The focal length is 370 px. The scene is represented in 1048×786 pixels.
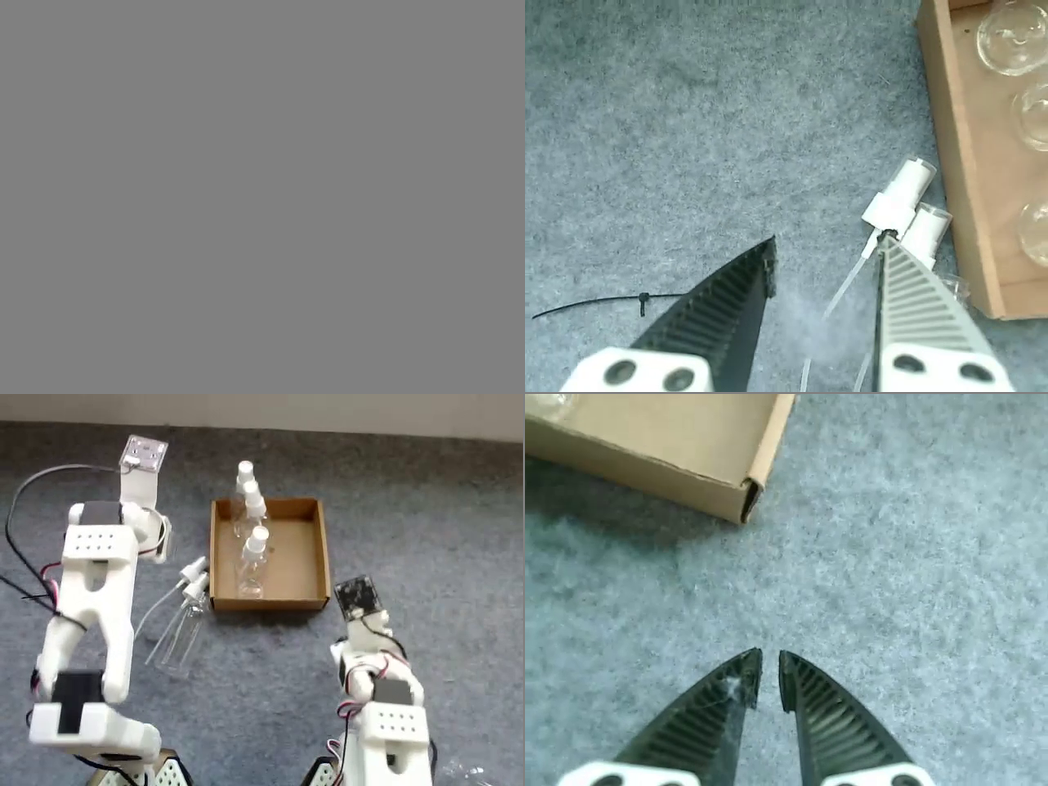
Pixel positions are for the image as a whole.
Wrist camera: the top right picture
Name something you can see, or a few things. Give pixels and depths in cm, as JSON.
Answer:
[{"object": "cardboard box", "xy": [942, 122], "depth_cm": 18.0}]

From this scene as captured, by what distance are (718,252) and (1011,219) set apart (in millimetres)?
161

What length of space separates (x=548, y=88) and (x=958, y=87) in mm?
232

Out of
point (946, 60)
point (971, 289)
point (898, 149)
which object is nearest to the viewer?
point (946, 60)

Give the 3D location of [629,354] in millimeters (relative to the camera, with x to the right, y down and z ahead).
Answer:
(-32, 33, 77)

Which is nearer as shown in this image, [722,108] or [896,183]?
[896,183]

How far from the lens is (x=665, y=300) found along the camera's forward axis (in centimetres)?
22.5

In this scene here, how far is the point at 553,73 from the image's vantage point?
228 millimetres

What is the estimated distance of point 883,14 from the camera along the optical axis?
0.199 metres

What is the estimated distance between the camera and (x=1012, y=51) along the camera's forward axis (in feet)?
0.620

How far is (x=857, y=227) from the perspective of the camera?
206 millimetres

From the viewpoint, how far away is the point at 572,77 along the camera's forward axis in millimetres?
226

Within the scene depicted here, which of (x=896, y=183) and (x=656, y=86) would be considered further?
(x=656, y=86)

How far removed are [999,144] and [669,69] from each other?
0.187 meters

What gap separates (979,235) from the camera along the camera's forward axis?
0.157 m

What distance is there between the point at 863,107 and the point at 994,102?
2.62 inches

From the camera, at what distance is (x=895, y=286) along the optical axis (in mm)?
103

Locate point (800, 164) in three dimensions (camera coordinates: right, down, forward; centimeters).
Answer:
(0.8, -1.7, 20.9)
